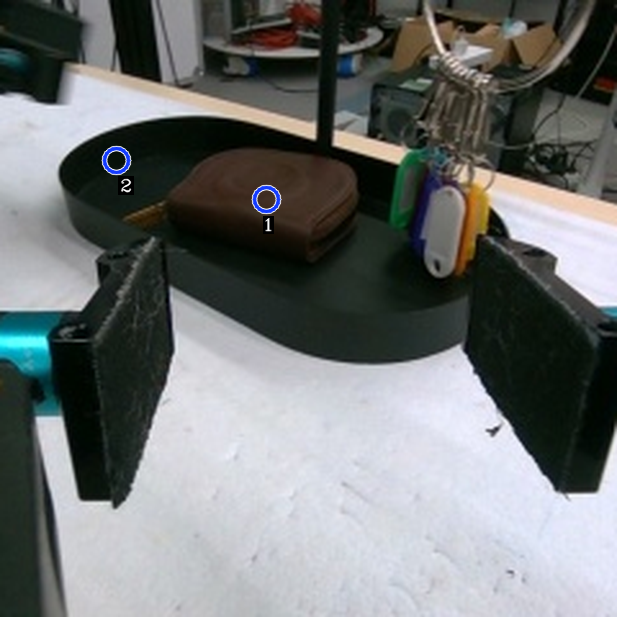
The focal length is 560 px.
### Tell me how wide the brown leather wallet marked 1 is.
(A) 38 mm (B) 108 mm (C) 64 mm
B

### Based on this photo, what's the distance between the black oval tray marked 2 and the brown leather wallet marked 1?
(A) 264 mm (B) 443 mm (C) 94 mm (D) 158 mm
D

